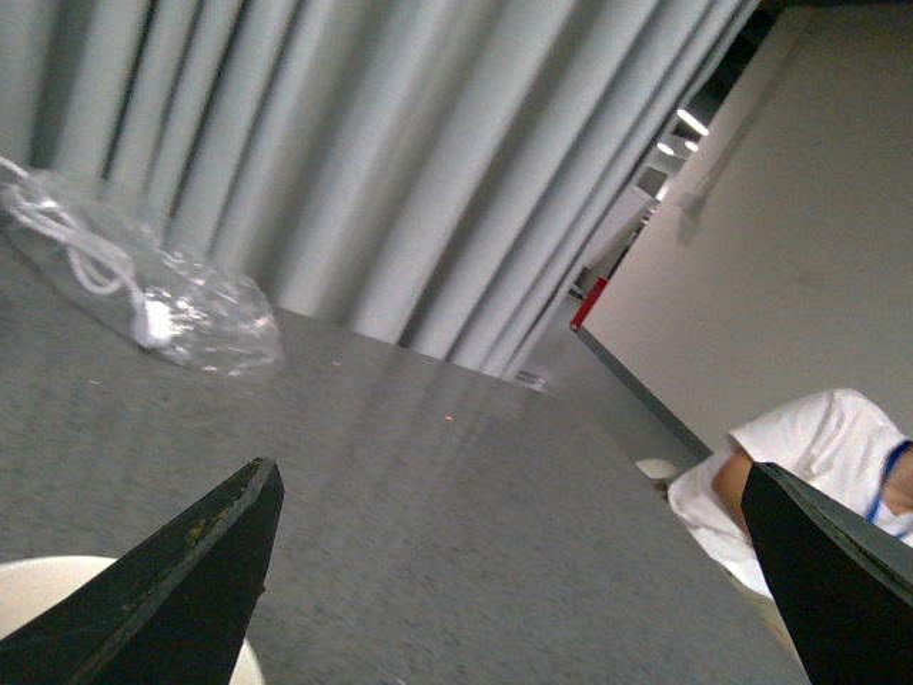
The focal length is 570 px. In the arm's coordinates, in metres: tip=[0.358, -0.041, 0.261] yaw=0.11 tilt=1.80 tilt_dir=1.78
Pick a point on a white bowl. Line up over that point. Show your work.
White bowl: at (40, 588)
Going straight down, the gripper lands: below the image
Gap right in the image ≈ -0.103 m
Gap up in the image ≈ 0.073 m
Image right, in the arm's axes = (cos(yaw), sin(yaw)) = (cos(0.11), sin(0.11)) = (0.994, 0.110)
Image up, in the arm's axes = (-sin(yaw), cos(yaw)) = (-0.110, 0.994)
Move = gap right · image right + gap up · image up = -0.103 · (0.994, 0.110) + 0.073 · (-0.110, 0.994) = (-0.110, 0.061) m
New position = tip + move = (0.358, -0.041) + (-0.110, 0.061) = (0.248, 0.020) m
Length of the move = √((-0.110)² + 0.061²) = 0.126 m
Already lined up (within 0.02 m)? 0.126 ≥ 0.02, so no
